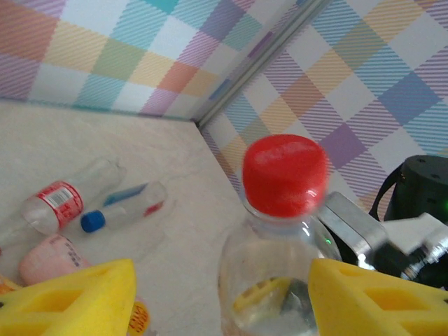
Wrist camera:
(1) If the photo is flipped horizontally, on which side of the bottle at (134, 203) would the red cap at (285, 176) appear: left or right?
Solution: Left
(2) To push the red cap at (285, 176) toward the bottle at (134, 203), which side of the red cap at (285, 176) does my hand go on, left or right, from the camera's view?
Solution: Right
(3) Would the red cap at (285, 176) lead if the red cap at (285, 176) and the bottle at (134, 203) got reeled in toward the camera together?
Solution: Yes
